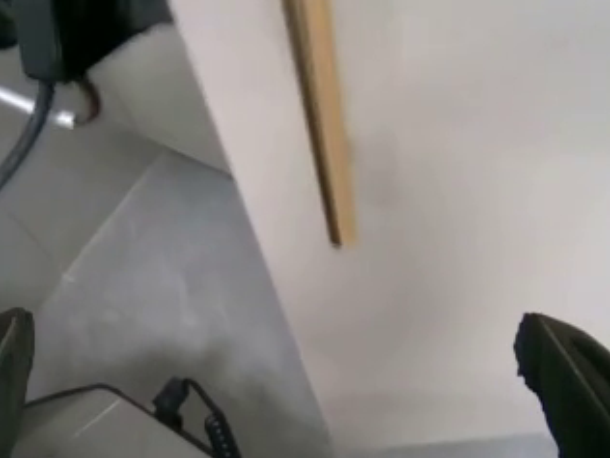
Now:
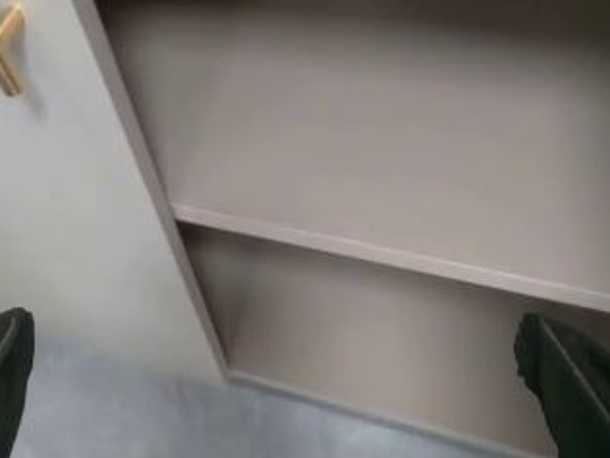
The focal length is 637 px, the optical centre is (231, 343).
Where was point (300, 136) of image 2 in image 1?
out of view
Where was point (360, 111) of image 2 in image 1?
out of view
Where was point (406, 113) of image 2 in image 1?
out of view
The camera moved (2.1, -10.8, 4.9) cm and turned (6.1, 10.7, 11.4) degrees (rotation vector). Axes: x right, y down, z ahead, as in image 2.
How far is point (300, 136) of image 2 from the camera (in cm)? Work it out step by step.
Same point in image 1: out of view, so can't triangulate
Depth by eye ≈ 49.4 cm
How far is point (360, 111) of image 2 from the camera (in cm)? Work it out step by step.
Same point in image 1: out of view, so can't triangulate
Depth by eye ≈ 49.6 cm
